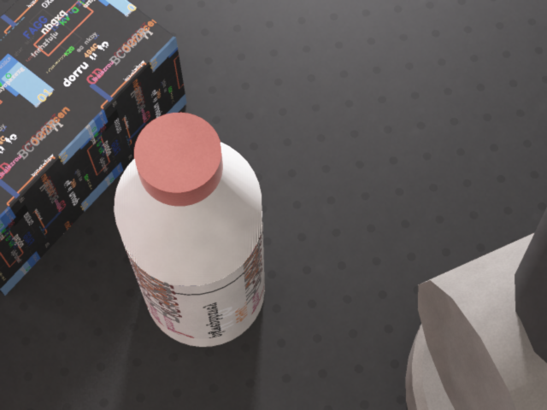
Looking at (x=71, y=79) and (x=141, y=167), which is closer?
(x=141, y=167)

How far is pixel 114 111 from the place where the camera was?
1.691 ft

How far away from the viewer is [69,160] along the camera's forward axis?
1.671ft

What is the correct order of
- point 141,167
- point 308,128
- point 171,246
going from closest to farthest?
point 141,167, point 171,246, point 308,128

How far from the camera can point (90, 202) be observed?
1.835 feet

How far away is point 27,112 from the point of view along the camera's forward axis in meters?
0.51

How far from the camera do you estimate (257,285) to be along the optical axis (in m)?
0.50

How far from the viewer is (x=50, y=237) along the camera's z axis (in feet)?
1.79

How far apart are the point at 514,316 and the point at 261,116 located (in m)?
0.22

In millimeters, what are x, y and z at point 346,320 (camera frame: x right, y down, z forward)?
(34, 54, 542)

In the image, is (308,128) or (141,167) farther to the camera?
(308,128)

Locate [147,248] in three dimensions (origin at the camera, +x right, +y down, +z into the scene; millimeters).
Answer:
(-47, 16, 431)

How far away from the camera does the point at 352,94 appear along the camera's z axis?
0.58m

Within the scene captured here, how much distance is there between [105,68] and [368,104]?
0.460 feet

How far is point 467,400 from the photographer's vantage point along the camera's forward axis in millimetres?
445

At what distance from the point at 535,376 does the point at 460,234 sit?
0.17 m

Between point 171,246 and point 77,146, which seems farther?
point 77,146

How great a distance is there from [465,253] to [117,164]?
17.1 cm

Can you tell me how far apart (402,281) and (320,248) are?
0.136 ft

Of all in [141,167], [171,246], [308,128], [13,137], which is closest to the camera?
[141,167]

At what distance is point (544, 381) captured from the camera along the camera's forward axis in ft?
1.27

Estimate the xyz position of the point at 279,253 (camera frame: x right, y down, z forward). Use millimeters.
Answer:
(3, 23, 554)

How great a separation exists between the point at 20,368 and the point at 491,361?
23.8 cm
